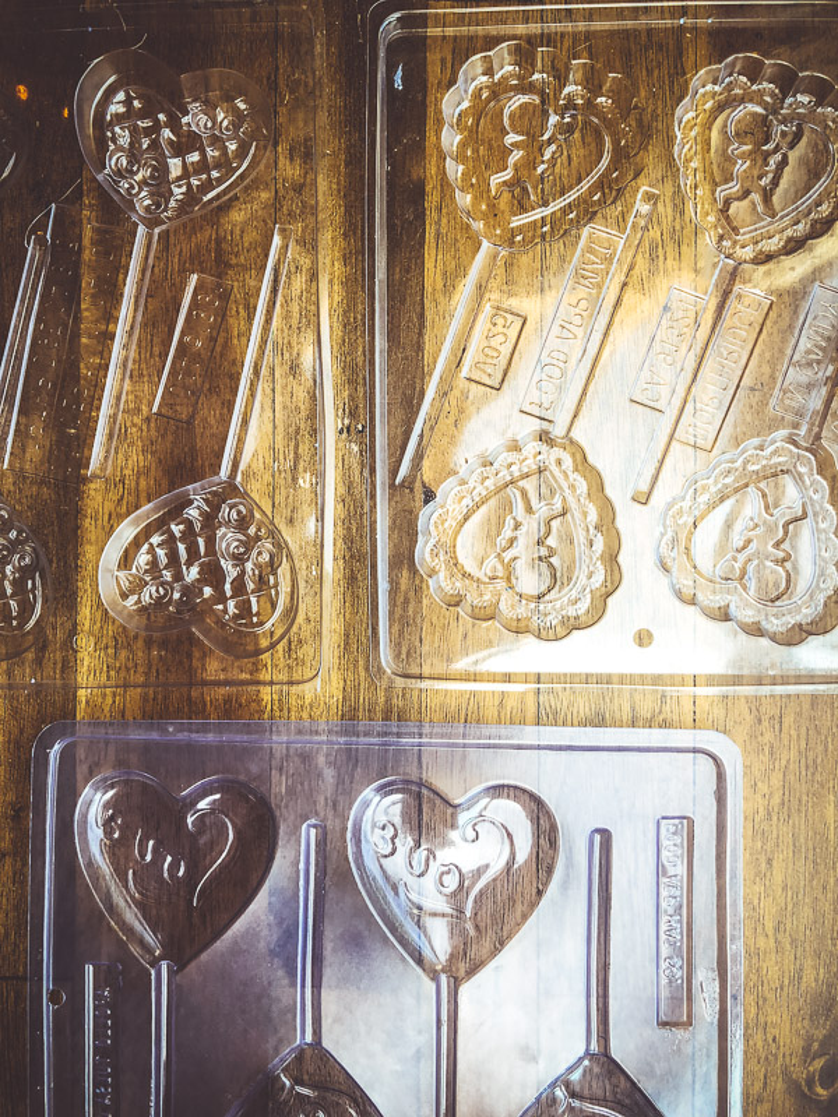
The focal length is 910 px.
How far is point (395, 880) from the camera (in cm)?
28.0
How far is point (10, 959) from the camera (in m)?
0.286
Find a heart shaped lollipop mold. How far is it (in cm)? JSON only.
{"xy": [451, 869], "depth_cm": 27.9}
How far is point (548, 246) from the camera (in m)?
0.281
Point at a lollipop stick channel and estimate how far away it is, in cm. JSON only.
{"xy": [256, 351], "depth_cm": 28.4}
